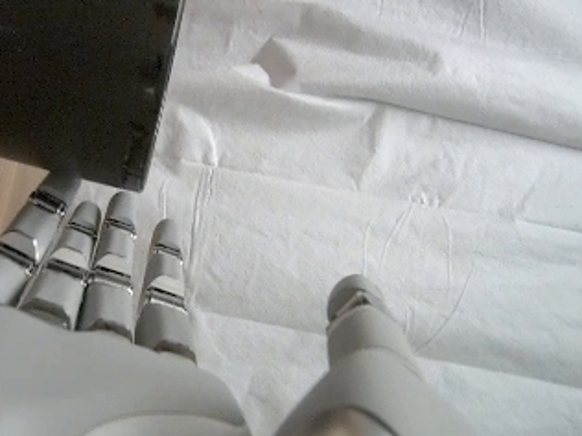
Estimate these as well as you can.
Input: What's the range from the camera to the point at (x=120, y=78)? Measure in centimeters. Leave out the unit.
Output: 10.6
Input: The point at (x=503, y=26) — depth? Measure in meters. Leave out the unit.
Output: 0.718
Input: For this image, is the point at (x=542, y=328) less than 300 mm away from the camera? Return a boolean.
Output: False
